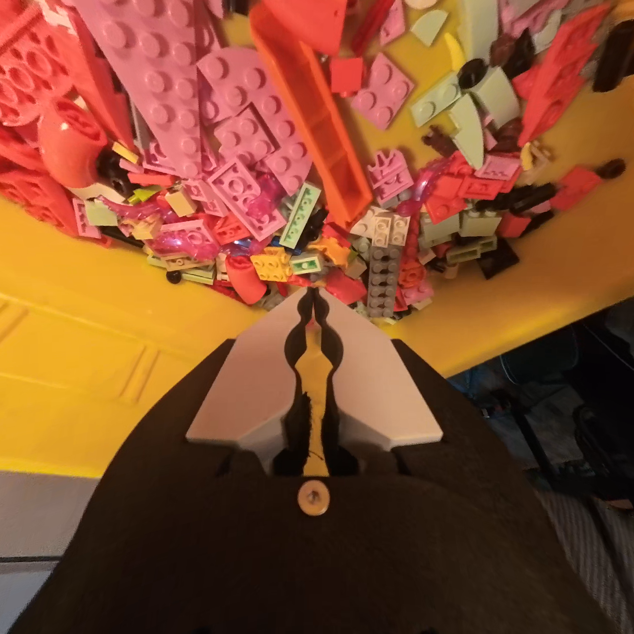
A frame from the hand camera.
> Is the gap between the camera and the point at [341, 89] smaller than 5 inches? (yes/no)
yes
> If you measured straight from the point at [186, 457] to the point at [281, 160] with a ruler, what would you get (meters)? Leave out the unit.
0.101
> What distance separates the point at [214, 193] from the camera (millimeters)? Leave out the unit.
108
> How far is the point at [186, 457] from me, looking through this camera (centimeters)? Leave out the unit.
6.0
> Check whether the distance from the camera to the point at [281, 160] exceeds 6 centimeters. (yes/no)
yes
